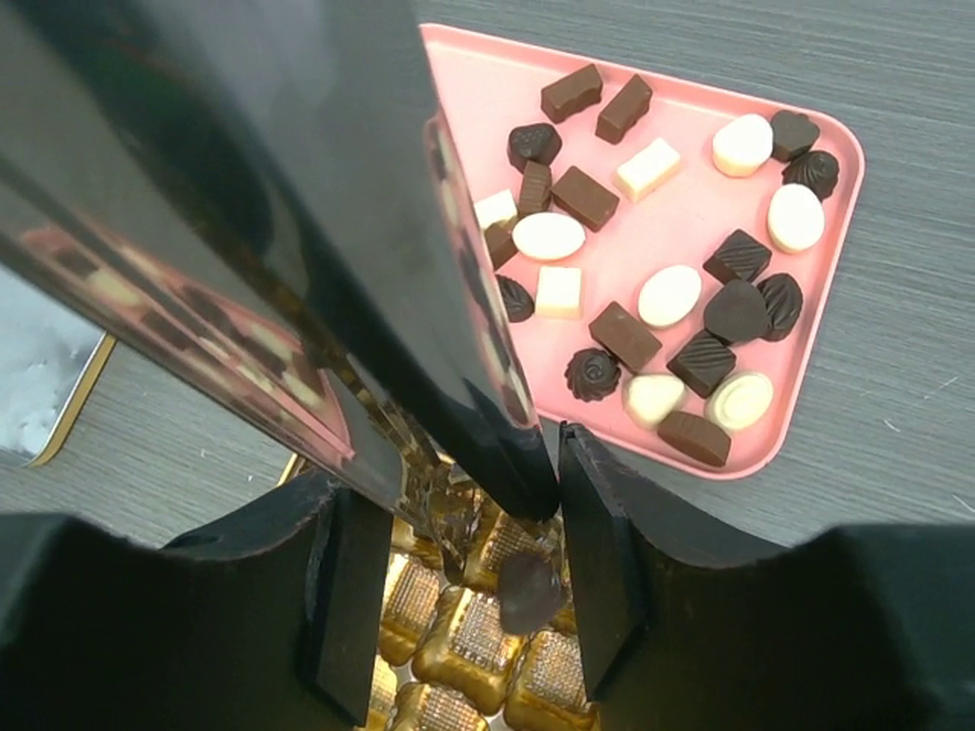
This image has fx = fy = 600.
Input: What is the distance between the camera and the heart-shaped chocolate seen at (736, 316) in m? Round it.
Output: Approx. 0.31 metres.
Input: Which is closer to where the photo was taken from, the pink tray or the dark chocolate seen at (594, 372)?
Output: The dark chocolate.
Input: What would you say the width of the heart-shaped chocolate seen at (736, 316) is in m? Round it.
Output: Approx. 0.03 metres.
Input: I'm curious how wide the dark chocolate seen at (594, 372) is. Report lengths in m. Round it.
Output: Approx. 0.03 metres.
Input: Quick check: how far is the dark chocolate seen at (594, 372) from the pink tray seen at (492, 79) in m? Round it.
Output: Approx. 0.21 metres.
